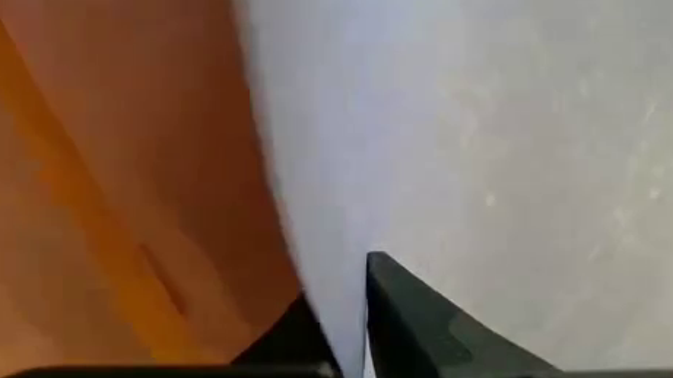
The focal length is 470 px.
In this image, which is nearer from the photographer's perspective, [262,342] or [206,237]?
[262,342]

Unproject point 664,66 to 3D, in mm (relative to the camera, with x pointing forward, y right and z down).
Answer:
(151, 103, -38)

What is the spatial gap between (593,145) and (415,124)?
6.3 cm

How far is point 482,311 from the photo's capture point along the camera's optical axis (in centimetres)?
15.1

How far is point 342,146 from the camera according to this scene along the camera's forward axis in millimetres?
124

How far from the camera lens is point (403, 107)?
129 mm

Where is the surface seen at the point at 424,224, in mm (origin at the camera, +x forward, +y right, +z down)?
(139, 25, 10)

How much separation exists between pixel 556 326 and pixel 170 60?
145mm

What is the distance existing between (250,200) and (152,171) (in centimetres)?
2.4

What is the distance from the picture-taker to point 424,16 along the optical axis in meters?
0.126

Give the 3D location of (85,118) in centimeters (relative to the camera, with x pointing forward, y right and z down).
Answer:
(10.0, -5.4, -1.5)

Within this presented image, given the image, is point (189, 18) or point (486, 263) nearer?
point (189, 18)

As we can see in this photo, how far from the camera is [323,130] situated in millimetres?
121

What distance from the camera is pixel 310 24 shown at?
115mm

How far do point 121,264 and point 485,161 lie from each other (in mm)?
102

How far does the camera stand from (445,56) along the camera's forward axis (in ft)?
0.428

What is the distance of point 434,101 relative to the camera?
0.132 metres

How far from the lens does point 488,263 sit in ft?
0.488

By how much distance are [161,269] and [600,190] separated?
13.6cm

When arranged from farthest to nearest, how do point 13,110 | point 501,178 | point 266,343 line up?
point 501,178 > point 13,110 > point 266,343

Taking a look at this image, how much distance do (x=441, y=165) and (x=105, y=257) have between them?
91mm

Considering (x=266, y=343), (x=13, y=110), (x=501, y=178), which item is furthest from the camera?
(x=501, y=178)
